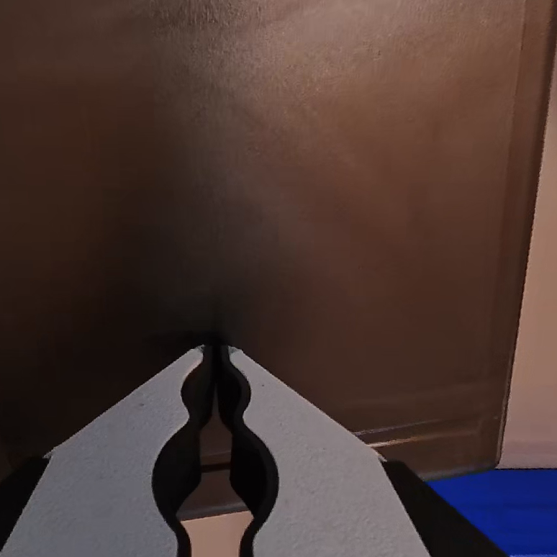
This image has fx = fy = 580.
(1) For this image, determine the depth of point 53,0. Answer in centimetres. Reply in plain English.
Solution: The photo places point 53,0 at a depth of 12.1 cm.
(2) Is it point 268,342 or point 45,44 that's closer to the camera? Reply in plain English.
Solution: Between point 268,342 and point 45,44, the one that comes first in depth is point 45,44.
(3) Point 484,419 or point 188,89: which one is nearer the camera? Reply in plain English.
Solution: Of point 484,419 and point 188,89, nearest the camera position is point 188,89.
(4) need distance point 484,419 to point 45,44
Answer in centimetres. Reply in plain English.
Solution: Point 484,419 and point 45,44 are 14.7 cm apart.
(5) What distance is point 73,540 from the camera at, in centimetres? Reply in plain English.
Solution: Along the camera's viewing axis, point 73,540 is 7.1 cm out.
